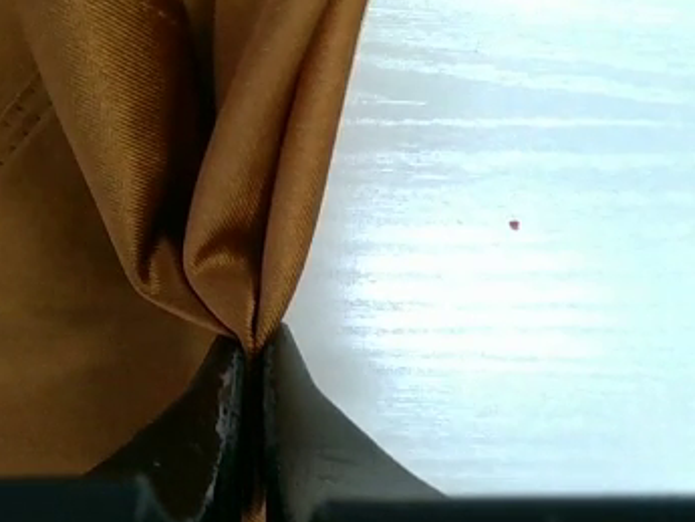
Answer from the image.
camera-to-spot at pixel (691, 311) distance: 173 mm
the spot at pixel (452, 442) distance from viewpoint: 175 mm
3D dist the spot at pixel (693, 172) to the spot at pixel (385, 194): 62 mm
the spot at pixel (436, 13) to the spot at pixel (502, 281) dist: 55 mm
distance from camera to the spot at pixel (248, 83): 129 mm
the spot at pixel (436, 13) distance to camera: 148 mm
